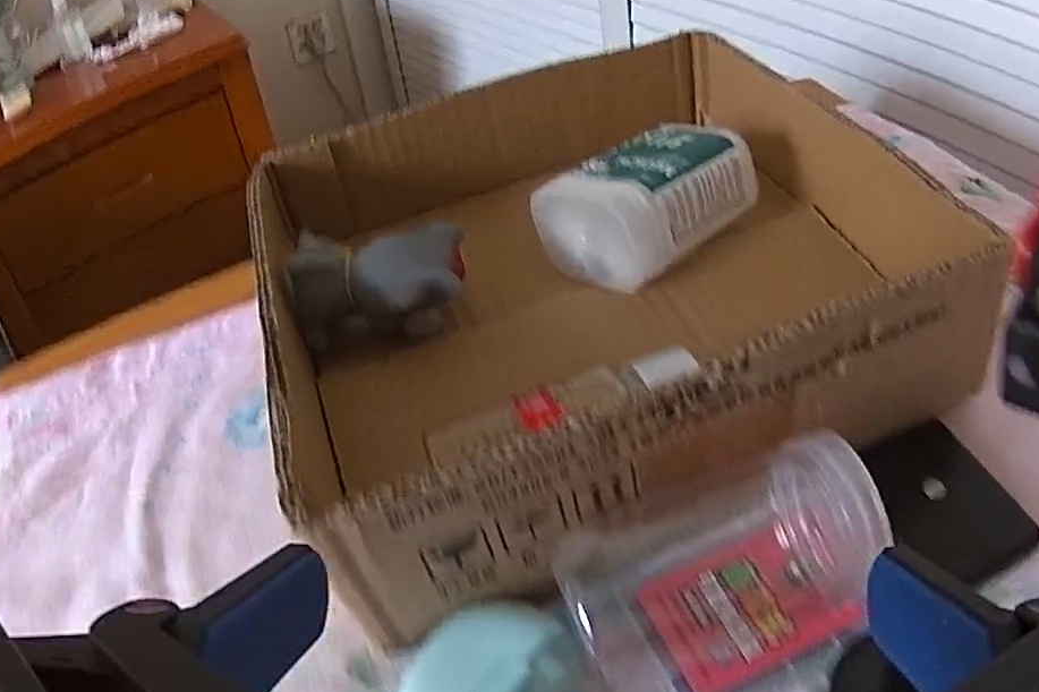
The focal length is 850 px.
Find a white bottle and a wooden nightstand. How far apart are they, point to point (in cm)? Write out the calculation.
White bottle: pixel (616, 219), depth ≈ 33.7 cm
Wooden nightstand: pixel (107, 198), depth ≈ 97.7 cm
Offset in the image plane ≈ 68.1 cm
Depth offset = 97.7 - 33.7 = 64.0 cm
Straight-line distance = sqrt(offset in the image plane^2 + depth offset^2) = sqrt(68.1^2 + 64.0^2) = 93.5 cm
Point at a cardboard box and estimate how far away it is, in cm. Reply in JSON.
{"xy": [849, 261], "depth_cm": 36.5}
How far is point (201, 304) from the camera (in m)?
0.424
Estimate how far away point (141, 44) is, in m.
1.024
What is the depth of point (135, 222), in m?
1.022
